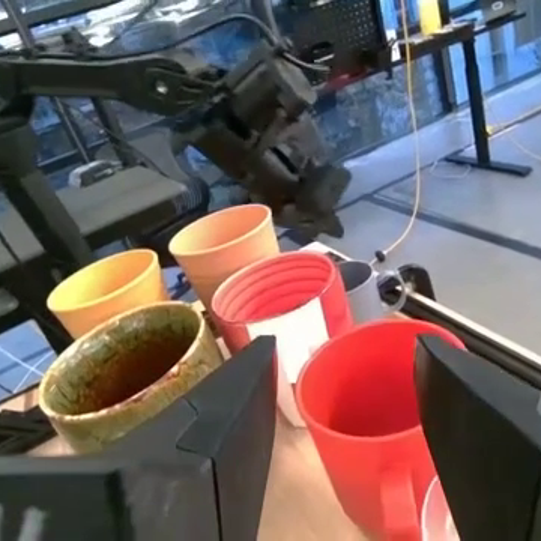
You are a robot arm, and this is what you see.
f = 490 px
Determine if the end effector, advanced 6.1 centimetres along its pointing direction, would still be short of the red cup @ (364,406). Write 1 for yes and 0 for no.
1
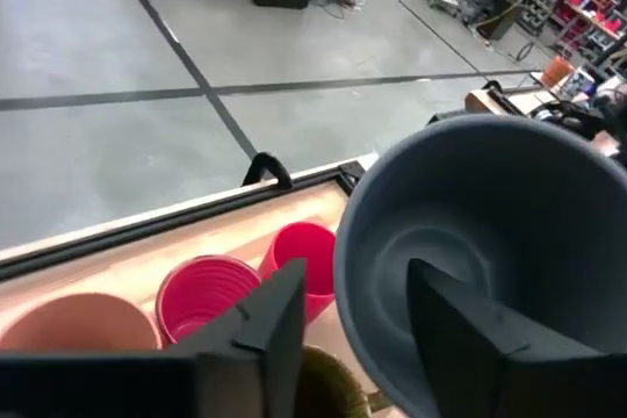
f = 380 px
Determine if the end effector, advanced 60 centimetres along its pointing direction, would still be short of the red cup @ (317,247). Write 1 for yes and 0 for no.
0
